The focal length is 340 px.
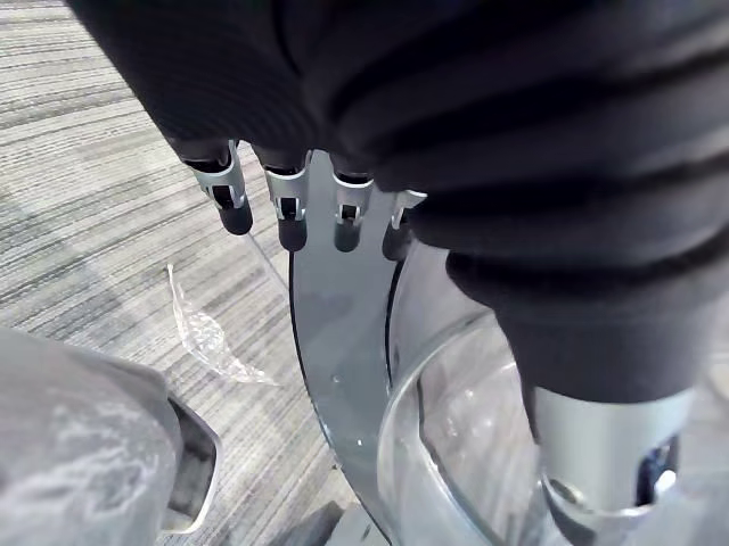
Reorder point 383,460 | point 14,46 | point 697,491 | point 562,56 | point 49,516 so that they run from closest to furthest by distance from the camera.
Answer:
point 562,56
point 49,516
point 697,491
point 383,460
point 14,46

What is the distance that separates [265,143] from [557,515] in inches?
4.70

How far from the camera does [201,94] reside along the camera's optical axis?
7.0cm

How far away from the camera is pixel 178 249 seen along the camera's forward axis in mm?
432

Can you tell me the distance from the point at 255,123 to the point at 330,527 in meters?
0.56

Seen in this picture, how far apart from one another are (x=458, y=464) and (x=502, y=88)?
202mm

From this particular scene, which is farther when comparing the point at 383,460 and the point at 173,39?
the point at 383,460

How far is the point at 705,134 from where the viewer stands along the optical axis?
0.04 meters

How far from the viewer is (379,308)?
0.21m

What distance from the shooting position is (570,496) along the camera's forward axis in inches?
3.28

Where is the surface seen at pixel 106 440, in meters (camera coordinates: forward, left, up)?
(0.100, 0.076, -0.045)

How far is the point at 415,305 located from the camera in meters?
0.20

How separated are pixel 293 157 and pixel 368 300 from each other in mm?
113

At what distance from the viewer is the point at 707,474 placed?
137mm

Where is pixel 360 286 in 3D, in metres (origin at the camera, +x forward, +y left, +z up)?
(0.217, 0.008, 0.000)

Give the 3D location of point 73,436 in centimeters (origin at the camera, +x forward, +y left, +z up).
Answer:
(9.2, 7.9, -4.0)

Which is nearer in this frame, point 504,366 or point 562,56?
point 562,56

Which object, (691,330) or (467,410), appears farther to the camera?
(467,410)

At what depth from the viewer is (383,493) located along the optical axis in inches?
7.47

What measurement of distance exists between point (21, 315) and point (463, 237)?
0.44 metres

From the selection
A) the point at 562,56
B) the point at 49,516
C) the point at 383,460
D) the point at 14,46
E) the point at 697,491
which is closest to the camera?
the point at 562,56

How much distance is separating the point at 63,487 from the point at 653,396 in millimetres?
134

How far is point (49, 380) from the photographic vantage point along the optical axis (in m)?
0.10
